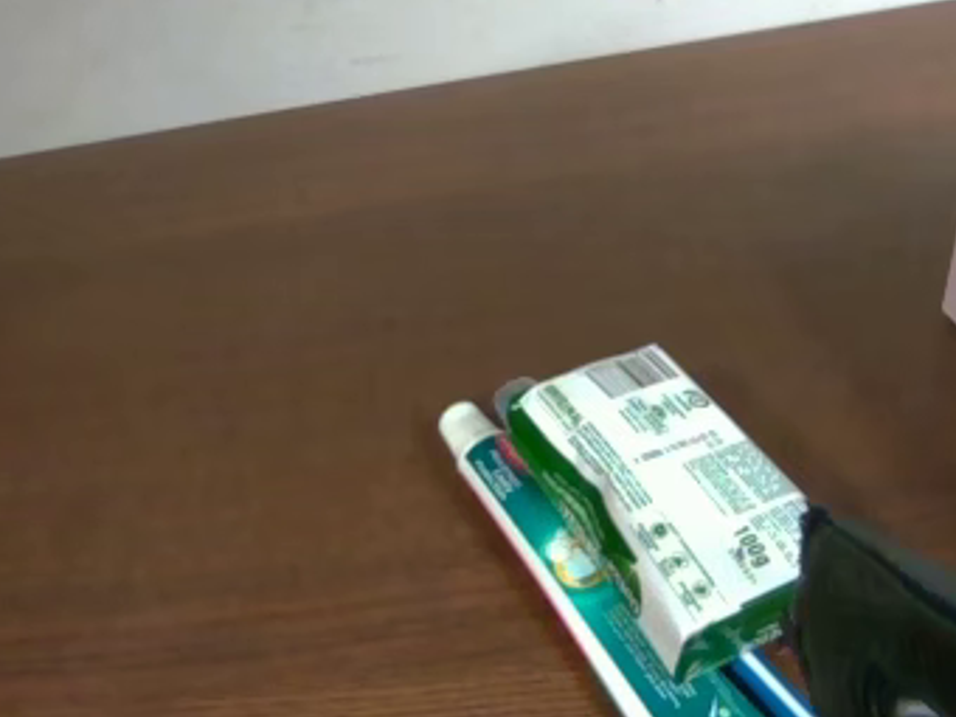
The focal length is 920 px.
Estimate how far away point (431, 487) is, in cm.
32.2
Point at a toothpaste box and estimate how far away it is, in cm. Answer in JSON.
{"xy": [670, 493], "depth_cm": 24.4}
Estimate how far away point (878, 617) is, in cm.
8.0
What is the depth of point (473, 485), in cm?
29.9
